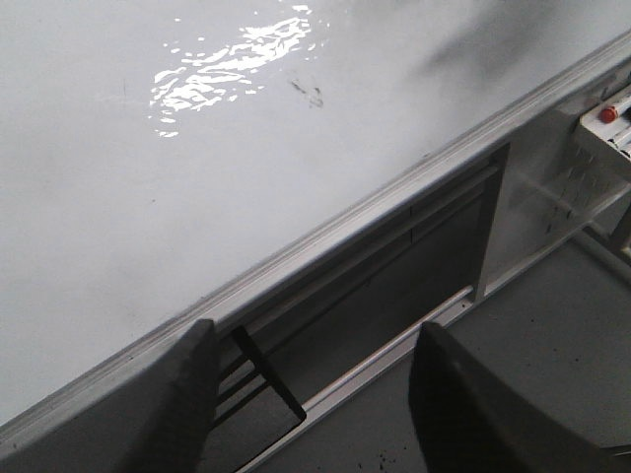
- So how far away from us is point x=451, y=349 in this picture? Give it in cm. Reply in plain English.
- Point x=451, y=349 appears at a camera distance of 9.7 centimeters.
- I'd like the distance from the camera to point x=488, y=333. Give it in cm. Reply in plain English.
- The estimated depth of point x=488, y=333 from the camera is 115.3 centimeters.
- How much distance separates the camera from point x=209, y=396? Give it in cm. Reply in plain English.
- In camera coordinates, point x=209, y=396 has a depth of 10.4 centimeters.
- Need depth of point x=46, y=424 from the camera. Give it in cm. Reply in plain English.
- The range from the camera to point x=46, y=424 is 27.4 centimeters.
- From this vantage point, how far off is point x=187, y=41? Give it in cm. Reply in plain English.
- The distance from the camera to point x=187, y=41 is 26.7 centimeters.
